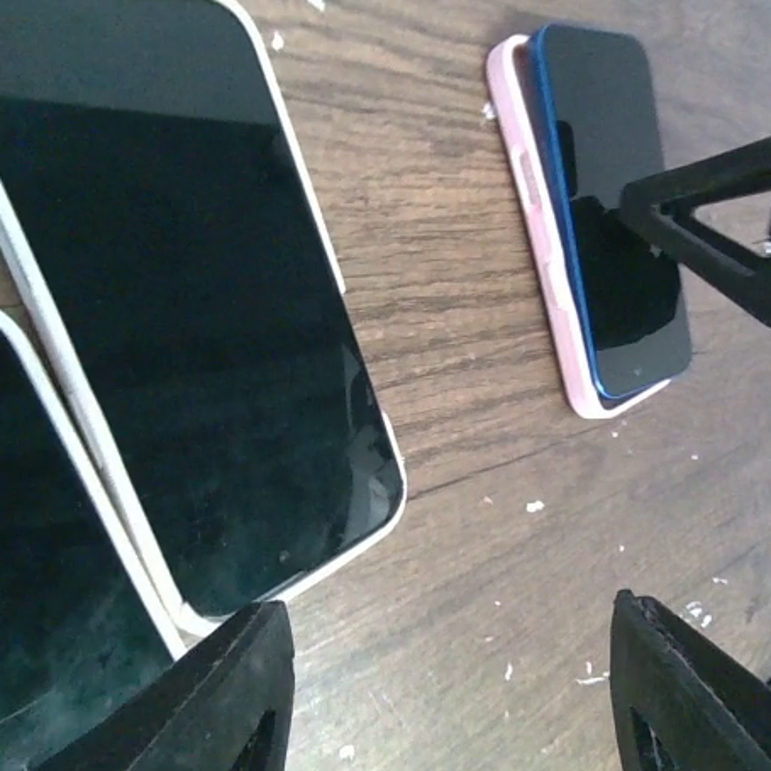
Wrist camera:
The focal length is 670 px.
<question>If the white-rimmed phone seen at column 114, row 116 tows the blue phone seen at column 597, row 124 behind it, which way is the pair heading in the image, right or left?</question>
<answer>left</answer>
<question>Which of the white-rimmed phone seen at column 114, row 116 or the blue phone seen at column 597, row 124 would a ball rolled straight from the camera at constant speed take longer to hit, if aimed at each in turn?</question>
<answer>the blue phone</answer>
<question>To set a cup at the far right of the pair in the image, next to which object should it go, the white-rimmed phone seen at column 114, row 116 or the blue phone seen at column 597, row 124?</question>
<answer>the blue phone</answer>
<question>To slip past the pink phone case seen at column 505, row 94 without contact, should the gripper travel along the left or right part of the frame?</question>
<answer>left</answer>
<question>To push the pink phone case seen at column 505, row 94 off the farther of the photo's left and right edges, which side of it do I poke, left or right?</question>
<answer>right</answer>
